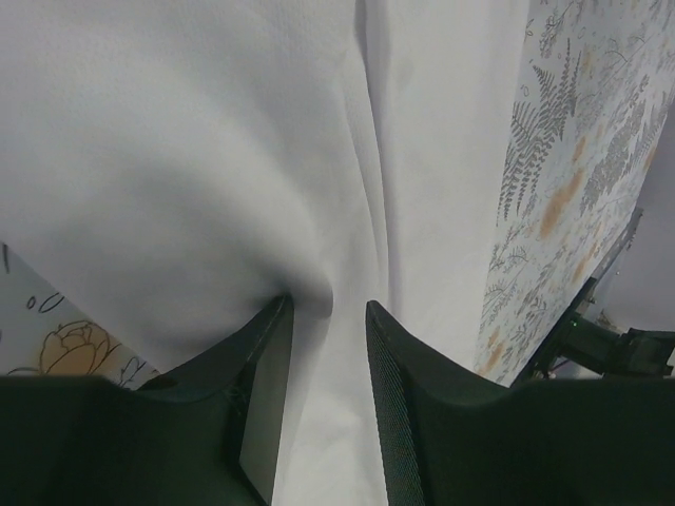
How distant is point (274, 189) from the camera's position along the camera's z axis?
0.129 m

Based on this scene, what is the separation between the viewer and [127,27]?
0.087 m

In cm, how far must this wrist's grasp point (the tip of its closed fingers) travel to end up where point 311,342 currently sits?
2.6

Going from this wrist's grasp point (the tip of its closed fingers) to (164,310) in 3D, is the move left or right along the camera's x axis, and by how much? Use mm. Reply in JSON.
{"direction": "left", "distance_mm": 46}

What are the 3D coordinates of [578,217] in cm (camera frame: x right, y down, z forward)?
(25.6, -4.0, 42.1)

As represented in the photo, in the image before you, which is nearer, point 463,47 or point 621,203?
point 463,47

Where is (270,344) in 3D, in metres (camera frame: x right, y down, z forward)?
(-0.014, 0.021, 0.101)

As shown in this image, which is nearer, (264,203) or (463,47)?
(264,203)

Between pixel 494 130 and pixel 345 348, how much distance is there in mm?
137

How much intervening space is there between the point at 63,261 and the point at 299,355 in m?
0.096

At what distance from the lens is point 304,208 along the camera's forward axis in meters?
0.140

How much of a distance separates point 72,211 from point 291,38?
7.3 centimetres

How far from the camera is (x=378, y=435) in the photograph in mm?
98

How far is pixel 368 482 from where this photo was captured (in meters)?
0.267

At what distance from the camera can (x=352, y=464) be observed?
9.52 inches

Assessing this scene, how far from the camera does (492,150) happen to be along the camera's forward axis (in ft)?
0.729

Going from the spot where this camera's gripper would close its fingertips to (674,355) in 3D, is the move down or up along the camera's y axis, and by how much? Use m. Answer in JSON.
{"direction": "down", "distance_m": 0.096}

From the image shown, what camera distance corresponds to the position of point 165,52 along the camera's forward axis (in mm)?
94

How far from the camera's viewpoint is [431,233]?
21.2cm

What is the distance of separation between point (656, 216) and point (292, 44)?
0.793 metres

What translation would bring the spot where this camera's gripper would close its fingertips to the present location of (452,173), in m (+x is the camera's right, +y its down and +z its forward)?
(0.063, -0.060, 0.056)

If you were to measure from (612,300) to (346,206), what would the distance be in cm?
89.3

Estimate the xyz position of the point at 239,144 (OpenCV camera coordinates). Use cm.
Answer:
(-2.5, -3.2, 11.6)

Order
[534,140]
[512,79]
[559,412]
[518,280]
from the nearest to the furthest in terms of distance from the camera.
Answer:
[559,412]
[512,79]
[534,140]
[518,280]

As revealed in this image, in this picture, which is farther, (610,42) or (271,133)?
(610,42)

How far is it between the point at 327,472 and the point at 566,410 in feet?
0.733

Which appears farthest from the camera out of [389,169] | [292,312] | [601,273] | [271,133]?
[601,273]
